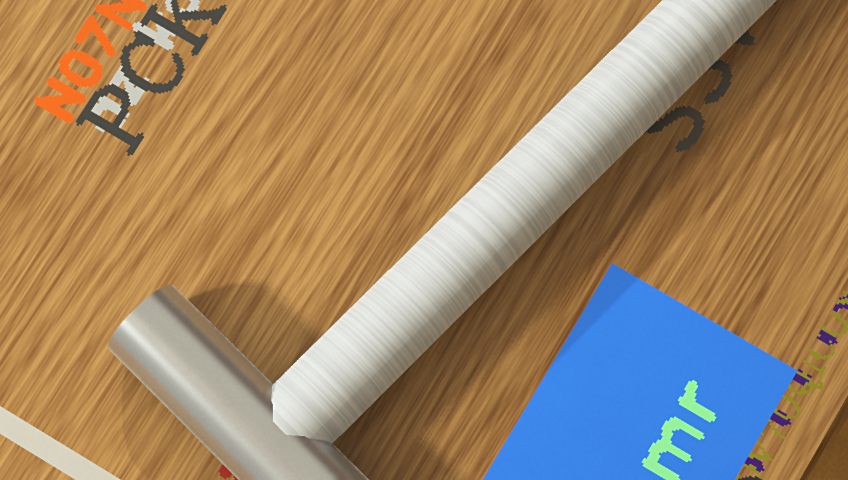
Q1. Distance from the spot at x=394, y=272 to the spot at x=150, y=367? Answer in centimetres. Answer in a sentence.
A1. I'd say 7.7 cm.

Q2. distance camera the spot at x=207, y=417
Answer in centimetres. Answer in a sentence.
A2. It's roughly 69.7 cm from the lens.

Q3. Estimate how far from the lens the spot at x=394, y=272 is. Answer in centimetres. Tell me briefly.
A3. Estimated at 70.9 cm.

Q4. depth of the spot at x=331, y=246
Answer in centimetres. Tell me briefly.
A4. Estimated at 73.2 cm.

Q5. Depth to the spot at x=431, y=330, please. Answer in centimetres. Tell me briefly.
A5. Around 70.6 cm.

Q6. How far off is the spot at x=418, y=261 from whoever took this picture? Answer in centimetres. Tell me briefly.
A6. 70.7 cm.

